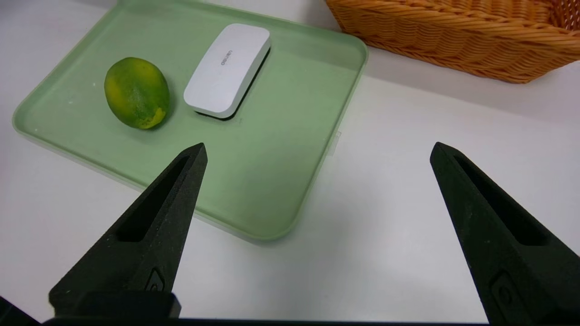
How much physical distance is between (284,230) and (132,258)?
21.8cm

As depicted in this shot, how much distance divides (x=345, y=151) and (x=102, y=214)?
0.860 feet

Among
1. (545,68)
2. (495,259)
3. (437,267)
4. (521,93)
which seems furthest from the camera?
(521,93)

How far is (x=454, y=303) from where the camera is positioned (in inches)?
9.47

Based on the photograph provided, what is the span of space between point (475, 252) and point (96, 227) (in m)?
0.335

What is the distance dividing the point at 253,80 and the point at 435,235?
261mm

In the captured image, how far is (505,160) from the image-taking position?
0.289 metres

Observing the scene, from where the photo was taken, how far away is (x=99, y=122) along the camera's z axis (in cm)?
35.5

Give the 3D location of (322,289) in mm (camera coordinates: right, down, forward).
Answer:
(27, 108, 255)

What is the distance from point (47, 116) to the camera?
1.208 ft

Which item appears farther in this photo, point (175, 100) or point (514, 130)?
point (175, 100)

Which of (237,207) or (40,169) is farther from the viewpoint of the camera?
(40,169)

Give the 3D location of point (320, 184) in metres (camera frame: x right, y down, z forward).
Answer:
(0.028, 0.019, 0.297)

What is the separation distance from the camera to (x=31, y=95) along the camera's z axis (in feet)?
1.227

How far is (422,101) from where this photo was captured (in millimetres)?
327

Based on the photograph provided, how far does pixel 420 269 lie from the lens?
0.254m

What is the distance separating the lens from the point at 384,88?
34.0 centimetres

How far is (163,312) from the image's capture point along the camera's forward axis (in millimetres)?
55

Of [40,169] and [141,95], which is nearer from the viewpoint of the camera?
[141,95]

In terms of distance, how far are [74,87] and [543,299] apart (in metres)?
0.487

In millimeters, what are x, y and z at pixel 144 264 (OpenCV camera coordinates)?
(-34, 23, 68)

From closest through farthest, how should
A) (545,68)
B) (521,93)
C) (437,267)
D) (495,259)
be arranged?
(495,259), (437,267), (545,68), (521,93)

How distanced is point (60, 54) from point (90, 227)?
0.926 feet
